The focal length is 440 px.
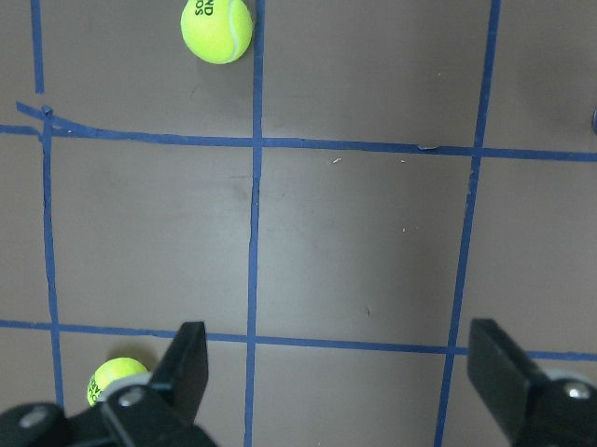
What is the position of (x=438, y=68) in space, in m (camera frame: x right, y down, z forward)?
(0.139, -0.161, 0.455)

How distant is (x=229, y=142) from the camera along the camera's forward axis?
0.478 metres

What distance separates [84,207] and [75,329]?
0.506 feet

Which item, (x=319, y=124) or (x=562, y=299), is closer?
(x=319, y=124)

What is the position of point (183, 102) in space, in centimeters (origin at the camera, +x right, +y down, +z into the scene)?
(-13.3, -12.9, 47.1)

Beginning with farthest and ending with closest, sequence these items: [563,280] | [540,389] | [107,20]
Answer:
[563,280] → [107,20] → [540,389]

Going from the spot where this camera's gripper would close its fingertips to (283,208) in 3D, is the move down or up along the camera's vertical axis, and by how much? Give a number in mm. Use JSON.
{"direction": "up", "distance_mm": 54}

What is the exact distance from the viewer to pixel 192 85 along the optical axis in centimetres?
46.7

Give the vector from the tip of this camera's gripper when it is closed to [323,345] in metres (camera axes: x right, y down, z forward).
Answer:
(0.009, 0.111, 0.367)

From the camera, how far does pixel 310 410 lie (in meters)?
0.545

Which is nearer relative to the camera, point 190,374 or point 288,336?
point 190,374

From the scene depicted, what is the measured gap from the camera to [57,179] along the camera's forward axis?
493 mm

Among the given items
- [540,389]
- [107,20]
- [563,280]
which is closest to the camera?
[540,389]

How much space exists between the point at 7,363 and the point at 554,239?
2.211 feet

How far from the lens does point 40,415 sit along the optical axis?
9.2 cm

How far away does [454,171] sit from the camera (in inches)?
18.79

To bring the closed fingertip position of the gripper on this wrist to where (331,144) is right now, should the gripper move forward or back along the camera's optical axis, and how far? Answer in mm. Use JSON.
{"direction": "forward", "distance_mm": 316}

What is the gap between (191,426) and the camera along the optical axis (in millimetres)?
83

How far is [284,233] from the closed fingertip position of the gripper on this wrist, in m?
0.342

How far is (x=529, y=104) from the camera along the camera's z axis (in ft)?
1.508

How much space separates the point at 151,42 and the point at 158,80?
0.039 metres

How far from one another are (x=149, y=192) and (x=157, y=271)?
0.094 meters

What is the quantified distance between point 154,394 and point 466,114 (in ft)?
1.457

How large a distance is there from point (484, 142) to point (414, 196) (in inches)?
3.66

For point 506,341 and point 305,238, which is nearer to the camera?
point 506,341

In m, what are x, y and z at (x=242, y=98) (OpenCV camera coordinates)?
(-0.068, -0.133, 0.468)

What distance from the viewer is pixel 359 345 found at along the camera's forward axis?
52.5 centimetres
